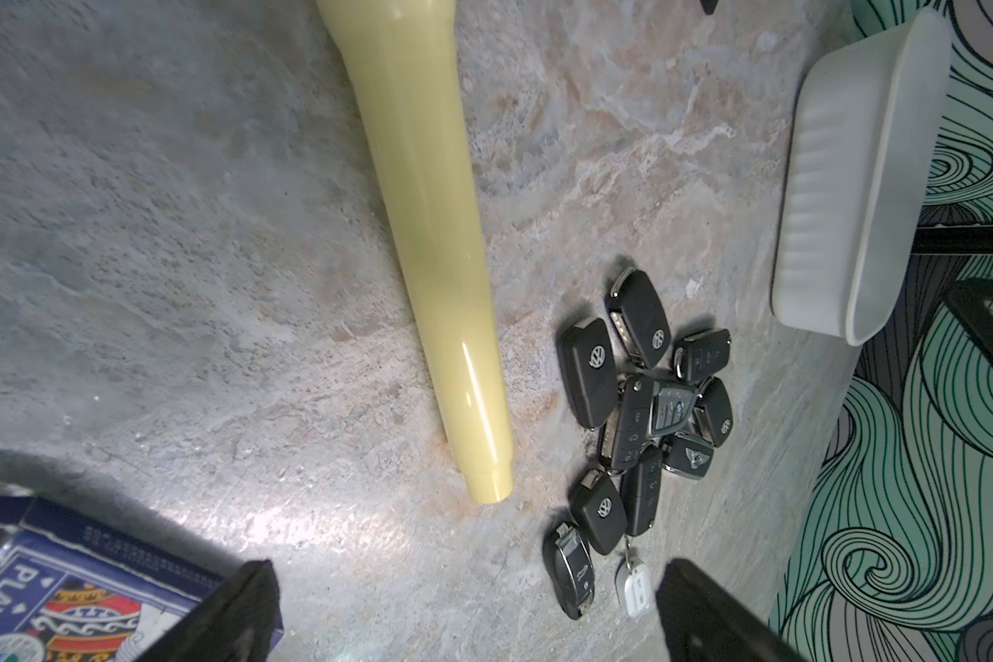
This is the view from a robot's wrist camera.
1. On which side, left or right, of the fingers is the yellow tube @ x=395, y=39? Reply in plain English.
In this image, the yellow tube @ x=395, y=39 sits on the gripper's left.
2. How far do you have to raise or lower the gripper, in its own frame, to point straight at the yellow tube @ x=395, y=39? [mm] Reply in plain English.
For the arm to point straight at the yellow tube @ x=395, y=39, its up/down shift in the gripper's own frame is 114 millimeters up.
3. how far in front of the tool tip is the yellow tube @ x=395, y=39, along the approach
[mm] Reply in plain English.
The gripper's remaining advance to be level with the yellow tube @ x=395, y=39 is 83 millimeters.
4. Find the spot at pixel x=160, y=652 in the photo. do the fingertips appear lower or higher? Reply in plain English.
The fingertips are higher in the photo.
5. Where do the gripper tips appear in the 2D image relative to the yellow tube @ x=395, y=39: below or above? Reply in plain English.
In the 2D image, the gripper tips are below the yellow tube @ x=395, y=39.
